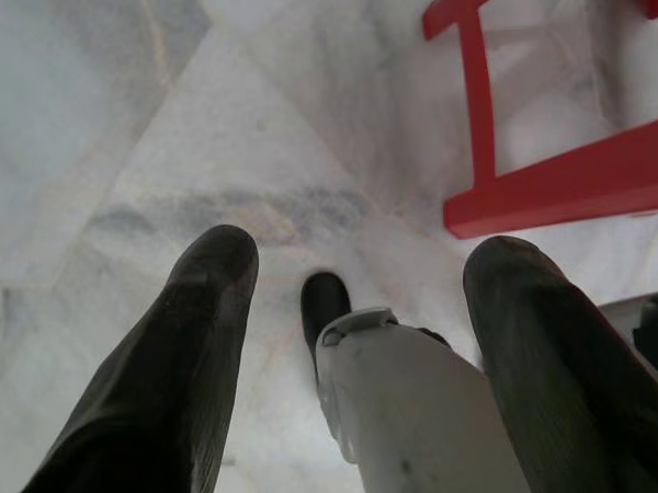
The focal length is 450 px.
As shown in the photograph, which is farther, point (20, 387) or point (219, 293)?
point (20, 387)

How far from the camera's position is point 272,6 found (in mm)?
615

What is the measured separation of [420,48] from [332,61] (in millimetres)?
128

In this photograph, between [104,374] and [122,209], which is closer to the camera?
[104,374]

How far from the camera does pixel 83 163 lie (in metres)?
0.61

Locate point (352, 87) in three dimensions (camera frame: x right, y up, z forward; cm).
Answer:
(3.4, 22.6, 63.0)

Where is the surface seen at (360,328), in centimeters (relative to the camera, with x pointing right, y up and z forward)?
(2.1, -5.5, 29.9)

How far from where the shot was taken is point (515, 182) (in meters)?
0.46

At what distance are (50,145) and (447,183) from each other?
55.6 centimetres

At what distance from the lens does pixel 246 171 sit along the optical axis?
2.055 ft

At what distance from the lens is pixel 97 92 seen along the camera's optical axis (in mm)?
606

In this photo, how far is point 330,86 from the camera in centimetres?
62.8

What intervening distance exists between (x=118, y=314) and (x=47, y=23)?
0.41 metres

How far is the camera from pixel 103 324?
629mm

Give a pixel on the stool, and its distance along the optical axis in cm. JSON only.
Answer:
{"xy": [546, 185], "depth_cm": 41.4}

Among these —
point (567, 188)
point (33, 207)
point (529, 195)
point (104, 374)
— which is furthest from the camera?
point (33, 207)

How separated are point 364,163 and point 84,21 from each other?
1.400ft

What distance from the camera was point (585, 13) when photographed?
0.65m
